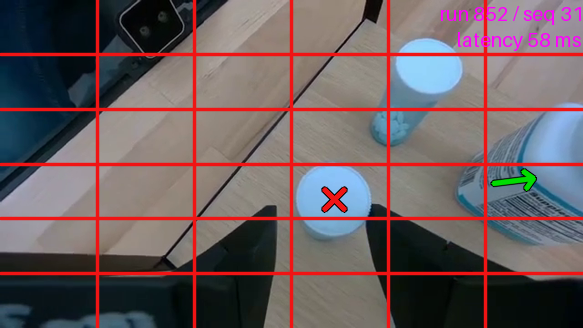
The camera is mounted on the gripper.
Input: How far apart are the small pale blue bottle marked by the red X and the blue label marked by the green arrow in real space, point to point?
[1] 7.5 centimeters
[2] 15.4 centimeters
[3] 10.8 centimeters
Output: 1
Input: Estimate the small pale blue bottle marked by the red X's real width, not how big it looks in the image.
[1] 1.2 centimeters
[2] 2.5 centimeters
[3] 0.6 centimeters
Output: 2
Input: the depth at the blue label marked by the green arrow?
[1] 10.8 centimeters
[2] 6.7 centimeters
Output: 1
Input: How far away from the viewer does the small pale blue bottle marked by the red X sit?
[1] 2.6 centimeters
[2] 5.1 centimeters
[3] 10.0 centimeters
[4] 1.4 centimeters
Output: 3
